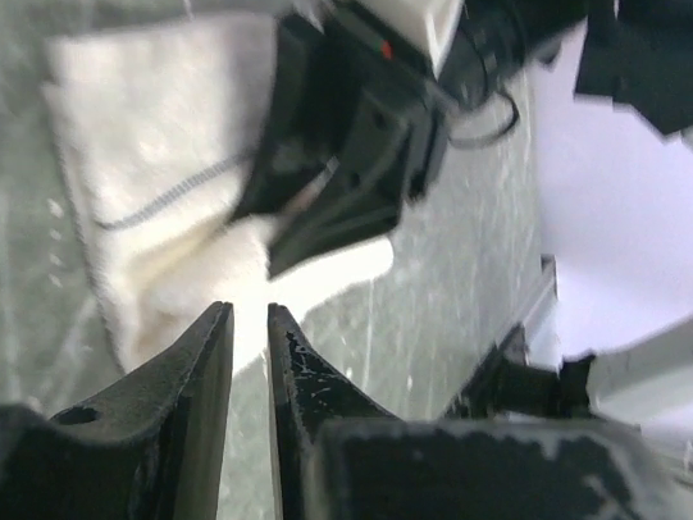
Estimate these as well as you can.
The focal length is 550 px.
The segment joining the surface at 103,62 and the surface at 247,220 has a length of 10 centimetres.
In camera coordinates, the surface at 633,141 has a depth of 78 centimetres.
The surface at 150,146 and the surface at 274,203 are 7 centimetres apart.
